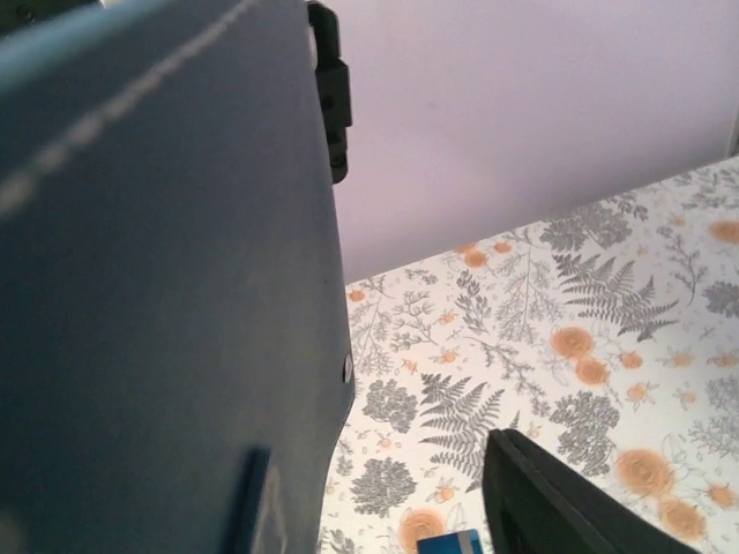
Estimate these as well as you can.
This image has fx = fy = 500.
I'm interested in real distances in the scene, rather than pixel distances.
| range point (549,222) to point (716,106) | 25.9 cm |
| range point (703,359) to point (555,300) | 15.1 cm |
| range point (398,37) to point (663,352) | 42.5 cm |
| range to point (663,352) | 50.3 cm |
